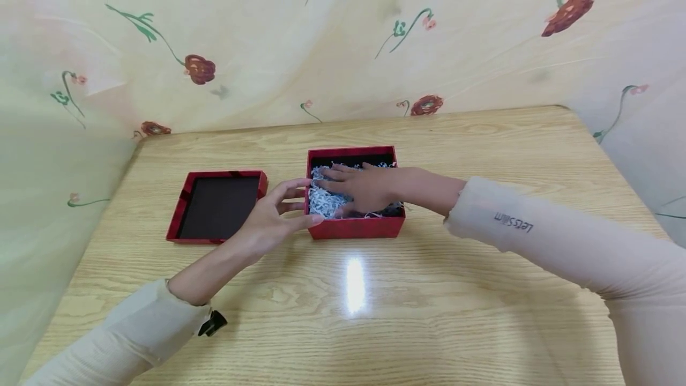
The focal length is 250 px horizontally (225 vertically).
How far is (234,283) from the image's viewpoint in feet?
1.39

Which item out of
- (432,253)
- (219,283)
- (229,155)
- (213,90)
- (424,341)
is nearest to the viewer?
(219,283)

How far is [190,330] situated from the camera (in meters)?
0.28

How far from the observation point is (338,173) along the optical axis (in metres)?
0.41

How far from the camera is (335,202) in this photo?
1.330 ft

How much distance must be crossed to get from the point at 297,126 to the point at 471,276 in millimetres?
489

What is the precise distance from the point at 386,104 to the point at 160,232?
54.2 cm

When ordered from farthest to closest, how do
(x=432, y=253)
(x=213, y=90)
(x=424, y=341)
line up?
1. (x=213, y=90)
2. (x=432, y=253)
3. (x=424, y=341)

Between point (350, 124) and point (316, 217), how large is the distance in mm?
326

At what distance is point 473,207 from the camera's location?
9.77 inches

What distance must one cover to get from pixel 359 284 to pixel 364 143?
0.32 meters

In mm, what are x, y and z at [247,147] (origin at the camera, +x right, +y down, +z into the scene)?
(-198, -115, 577)

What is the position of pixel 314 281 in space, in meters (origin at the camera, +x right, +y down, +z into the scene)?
(-0.032, 0.159, 0.412)

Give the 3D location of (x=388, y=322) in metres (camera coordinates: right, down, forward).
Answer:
(0.079, 0.209, 0.370)

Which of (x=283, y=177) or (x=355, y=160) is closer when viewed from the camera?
(x=355, y=160)

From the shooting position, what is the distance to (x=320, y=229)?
401 mm

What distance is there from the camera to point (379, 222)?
1.198 feet

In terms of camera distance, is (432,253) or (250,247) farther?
(432,253)

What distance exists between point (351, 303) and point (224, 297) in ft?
0.68

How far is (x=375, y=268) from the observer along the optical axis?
0.41m

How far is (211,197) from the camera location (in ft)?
1.78

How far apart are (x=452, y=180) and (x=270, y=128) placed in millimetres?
465

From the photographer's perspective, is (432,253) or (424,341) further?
(432,253)
